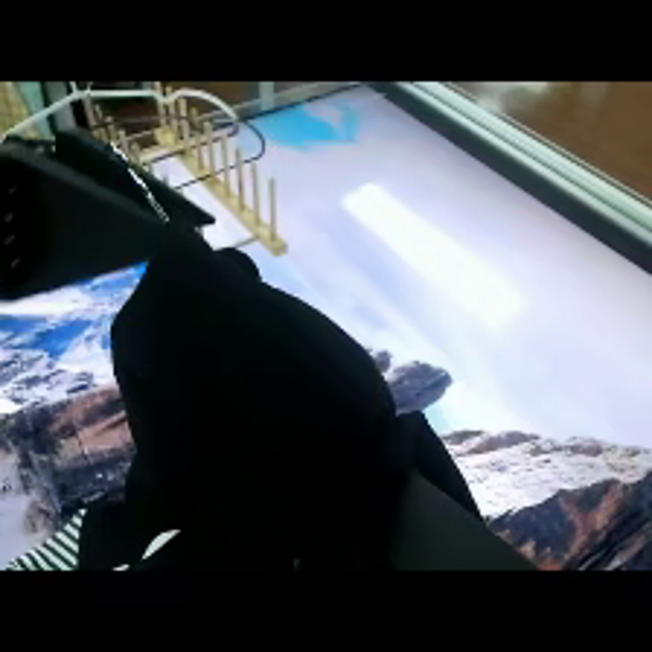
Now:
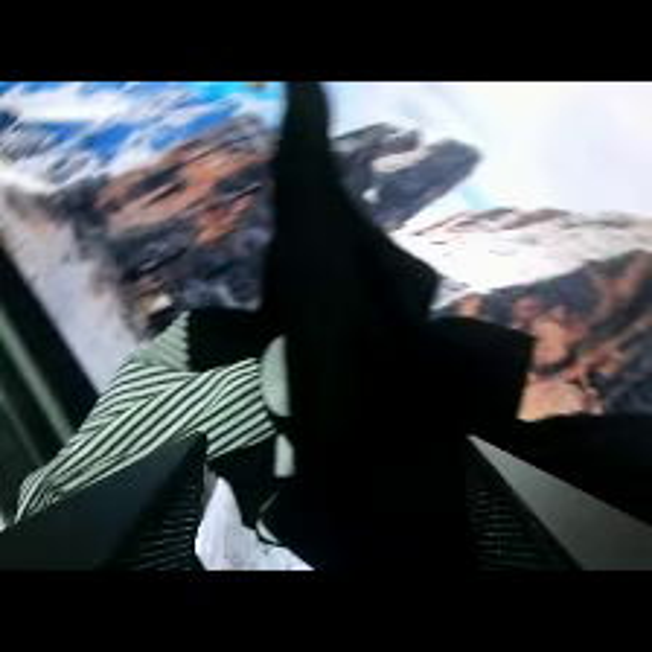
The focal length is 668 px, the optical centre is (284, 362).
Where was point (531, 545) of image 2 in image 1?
on the gripper
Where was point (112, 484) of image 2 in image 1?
on the gripper
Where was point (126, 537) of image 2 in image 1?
on the gripper
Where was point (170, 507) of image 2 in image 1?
on the gripper
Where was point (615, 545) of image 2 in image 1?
on the gripper
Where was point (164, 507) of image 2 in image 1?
on the gripper
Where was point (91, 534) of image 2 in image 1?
on the gripper
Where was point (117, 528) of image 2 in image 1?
on the gripper
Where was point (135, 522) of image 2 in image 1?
on the gripper
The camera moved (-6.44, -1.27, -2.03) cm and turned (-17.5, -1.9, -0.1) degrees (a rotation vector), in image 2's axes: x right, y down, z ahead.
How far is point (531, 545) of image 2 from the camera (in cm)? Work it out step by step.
In image 1: it moves with the camera, so can't triangulate
Depth ≈ 14.4 cm
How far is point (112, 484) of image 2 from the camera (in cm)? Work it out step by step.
In image 1: it moves with the camera, so can't triangulate
Depth ≈ 13.5 cm
